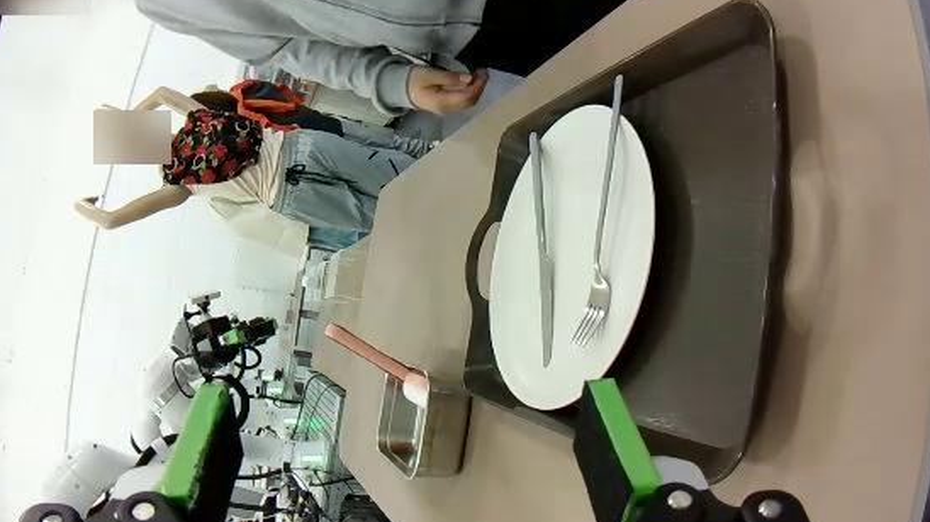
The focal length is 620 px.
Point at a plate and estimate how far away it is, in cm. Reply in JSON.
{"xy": [576, 144], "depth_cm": 52.2}
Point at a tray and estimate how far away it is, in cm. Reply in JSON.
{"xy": [703, 90], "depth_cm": 38.9}
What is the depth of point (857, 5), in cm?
26.7
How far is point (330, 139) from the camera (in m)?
1.984
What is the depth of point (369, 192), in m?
2.086
